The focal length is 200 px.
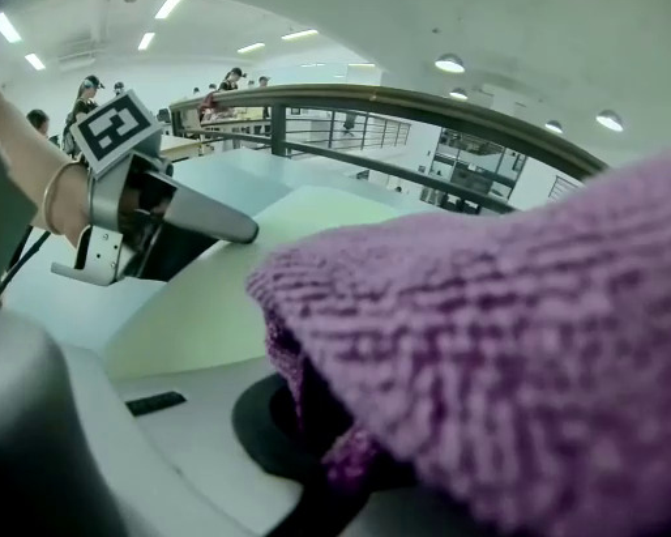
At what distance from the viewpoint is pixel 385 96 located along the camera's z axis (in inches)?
16.12

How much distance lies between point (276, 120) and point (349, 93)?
1.223 feet

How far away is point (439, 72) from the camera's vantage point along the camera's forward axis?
10.333 feet

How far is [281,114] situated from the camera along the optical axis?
662 mm

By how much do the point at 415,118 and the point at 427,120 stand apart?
0.113 ft

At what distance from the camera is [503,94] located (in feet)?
9.11

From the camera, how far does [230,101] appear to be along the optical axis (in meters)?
0.73

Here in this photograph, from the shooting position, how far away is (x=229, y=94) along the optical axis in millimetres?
710

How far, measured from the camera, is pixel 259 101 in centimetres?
65.3

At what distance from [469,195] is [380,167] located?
0.29 meters

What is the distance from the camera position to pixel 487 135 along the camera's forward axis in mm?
337

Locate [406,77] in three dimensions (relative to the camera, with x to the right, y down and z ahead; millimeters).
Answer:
(1705, -4845, 3450)

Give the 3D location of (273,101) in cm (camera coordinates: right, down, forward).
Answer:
(-27.1, -65.5, 61.8)

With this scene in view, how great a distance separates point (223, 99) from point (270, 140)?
0.42 meters
